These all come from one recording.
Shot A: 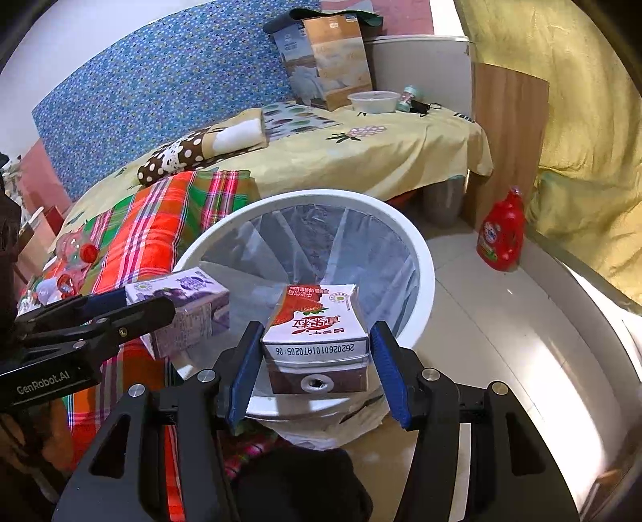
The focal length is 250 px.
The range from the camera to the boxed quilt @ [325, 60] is 82.4 centimeters.
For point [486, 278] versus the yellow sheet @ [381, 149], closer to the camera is the yellow sheet @ [381, 149].
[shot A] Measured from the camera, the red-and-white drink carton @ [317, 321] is 11.7 centimeters away.
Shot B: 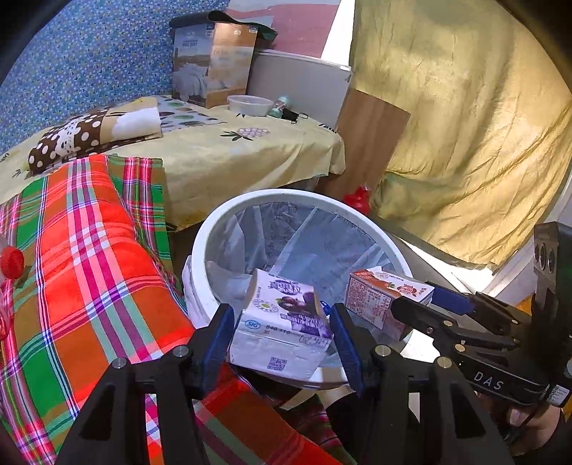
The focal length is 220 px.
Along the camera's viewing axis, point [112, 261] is 14.6 centimeters out.
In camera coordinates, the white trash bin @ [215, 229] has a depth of 21.7 centimeters.
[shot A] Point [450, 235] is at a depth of 90.7 centimeters.
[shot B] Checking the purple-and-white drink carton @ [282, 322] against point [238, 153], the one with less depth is the purple-and-white drink carton @ [282, 322].
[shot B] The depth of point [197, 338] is 8.2 centimeters.
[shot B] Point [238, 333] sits 9.6 centimeters from the camera.
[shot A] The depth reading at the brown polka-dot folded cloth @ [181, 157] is 66.2 centimeters.
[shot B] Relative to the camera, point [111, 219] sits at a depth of 17.7 centimeters.
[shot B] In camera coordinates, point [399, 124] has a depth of 71.0 centimeters.
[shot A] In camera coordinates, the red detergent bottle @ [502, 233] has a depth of 66.7 centimeters.
